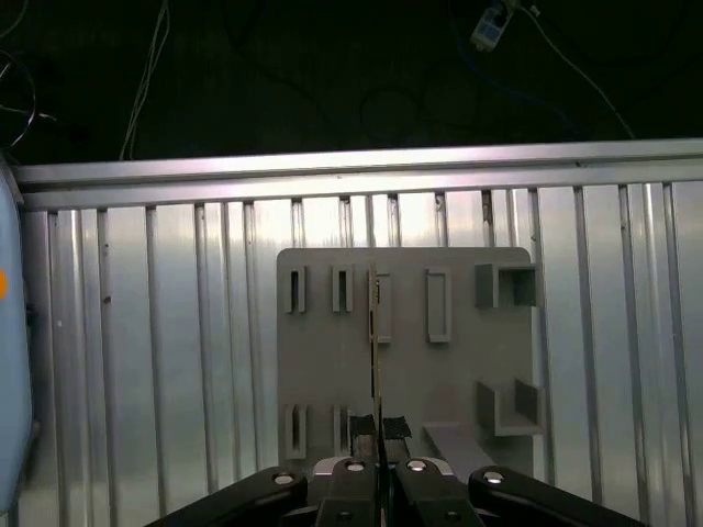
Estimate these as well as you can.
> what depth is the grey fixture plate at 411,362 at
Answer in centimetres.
35.0 centimetres
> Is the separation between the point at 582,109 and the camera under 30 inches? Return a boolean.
false
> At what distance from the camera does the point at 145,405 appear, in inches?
13.8 inches
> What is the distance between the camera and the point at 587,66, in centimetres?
123.6 centimetres
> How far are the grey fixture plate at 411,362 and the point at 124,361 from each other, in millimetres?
233 millimetres
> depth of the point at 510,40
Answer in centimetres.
122.4 centimetres
